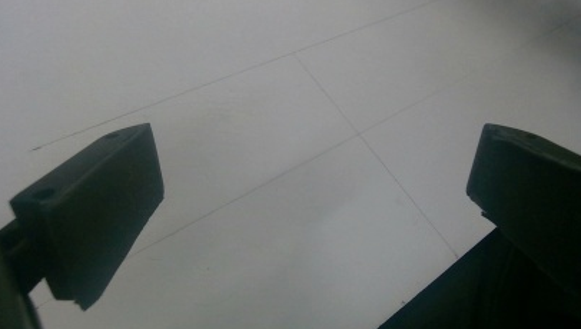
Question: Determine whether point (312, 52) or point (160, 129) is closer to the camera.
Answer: That would be point (160, 129).

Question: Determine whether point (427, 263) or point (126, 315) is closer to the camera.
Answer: That would be point (126, 315).

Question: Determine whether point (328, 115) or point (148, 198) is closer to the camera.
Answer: That would be point (148, 198).

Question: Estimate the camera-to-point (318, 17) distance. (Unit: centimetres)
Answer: Close to 28.6cm.

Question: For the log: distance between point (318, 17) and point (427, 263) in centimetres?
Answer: Close to 22.7cm.

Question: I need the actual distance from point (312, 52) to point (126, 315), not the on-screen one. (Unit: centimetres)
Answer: Estimated: 22.8cm.

